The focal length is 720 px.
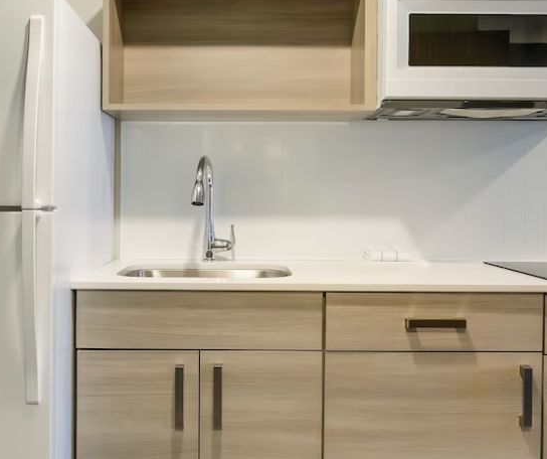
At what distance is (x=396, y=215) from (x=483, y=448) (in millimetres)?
899

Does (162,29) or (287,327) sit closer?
(287,327)

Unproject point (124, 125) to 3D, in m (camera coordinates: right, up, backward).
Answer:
(-0.52, 0.36, -2.48)

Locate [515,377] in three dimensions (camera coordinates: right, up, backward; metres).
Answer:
(0.64, -0.39, -1.87)

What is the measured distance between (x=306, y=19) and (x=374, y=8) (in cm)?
32

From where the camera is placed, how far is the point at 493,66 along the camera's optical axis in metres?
2.12

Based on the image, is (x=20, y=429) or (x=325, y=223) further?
(x=325, y=223)

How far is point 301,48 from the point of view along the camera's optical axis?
246 centimetres

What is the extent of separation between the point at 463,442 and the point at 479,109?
3.37 feet

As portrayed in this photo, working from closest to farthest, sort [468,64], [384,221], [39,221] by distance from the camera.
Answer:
1. [39,221]
2. [468,64]
3. [384,221]

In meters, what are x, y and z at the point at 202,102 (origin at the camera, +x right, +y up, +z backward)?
(-0.23, 0.41, -2.33)

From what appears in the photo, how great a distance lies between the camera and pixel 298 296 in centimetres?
187

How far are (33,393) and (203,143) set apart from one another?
44.5 inches

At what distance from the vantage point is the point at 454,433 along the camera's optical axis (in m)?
1.87

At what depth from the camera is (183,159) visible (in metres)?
2.49

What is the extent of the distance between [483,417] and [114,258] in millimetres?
1316

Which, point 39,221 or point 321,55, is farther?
point 321,55

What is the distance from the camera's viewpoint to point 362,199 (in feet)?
8.20

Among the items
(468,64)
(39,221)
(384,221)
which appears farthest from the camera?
(384,221)

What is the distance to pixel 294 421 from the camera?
73.4 inches

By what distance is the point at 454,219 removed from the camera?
250cm

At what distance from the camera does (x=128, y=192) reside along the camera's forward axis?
248cm

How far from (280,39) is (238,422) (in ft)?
4.26
